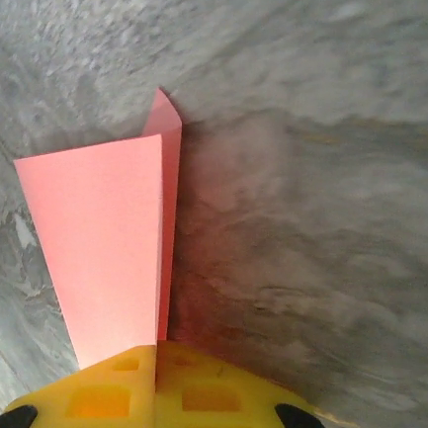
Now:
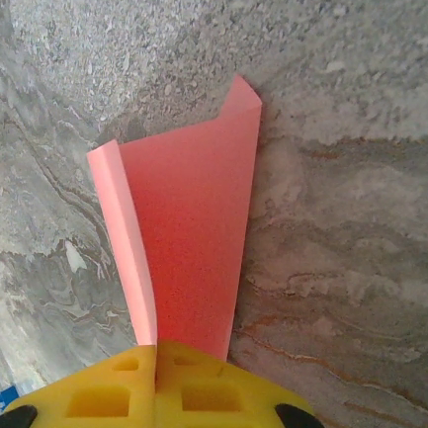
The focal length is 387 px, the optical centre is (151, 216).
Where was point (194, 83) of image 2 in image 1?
[156, 30]
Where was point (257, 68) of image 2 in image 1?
[238, 11]
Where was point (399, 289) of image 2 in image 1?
[400, 323]
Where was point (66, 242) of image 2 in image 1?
[15, 215]
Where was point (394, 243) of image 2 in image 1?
[402, 266]
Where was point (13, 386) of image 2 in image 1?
out of view
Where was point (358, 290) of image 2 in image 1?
[344, 316]
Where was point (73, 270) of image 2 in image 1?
[23, 246]
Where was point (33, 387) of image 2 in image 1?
out of view
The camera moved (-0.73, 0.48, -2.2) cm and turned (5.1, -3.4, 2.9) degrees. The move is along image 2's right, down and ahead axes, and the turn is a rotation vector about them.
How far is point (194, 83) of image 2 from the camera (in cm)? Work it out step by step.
In image 1: (156, 30)
Lens distortion: small
Without the rotation = (156, 30) rotated by (-5.1, 3.4, -2.9) degrees = (170, 70)
Shift in x = 170 - 194 = -24 px
Pixels from centre = 170 - 151 = 19 px
Depth = (focal length * move right - pixels from centre * move ahead) / shift = (387 * (-0.73) - 19 * (-2.2)) / (-24) = (-282.51 - (-41.8)) / (-24) = -240.71 / (-24) = 10.0 cm
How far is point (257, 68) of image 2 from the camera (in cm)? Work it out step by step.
In image 1: (238, 11)
Lens distortion: small
Without the rotation = (238, 11) rotated by (-5.1, 3.4, -2.9) degrees = (249, 46)
Shift in y = 46 - 68 = -22 px
Pixels from centre = 46 - 216 = -170 px
Depth = (focal length * move down - pixels from centre * move ahead) / shift = (387 * 0.48 - (-170) * (-2.2)) / (-22) = (185.76 - 374) / (-22) = -188.24 / (-22) = 8.6 cm
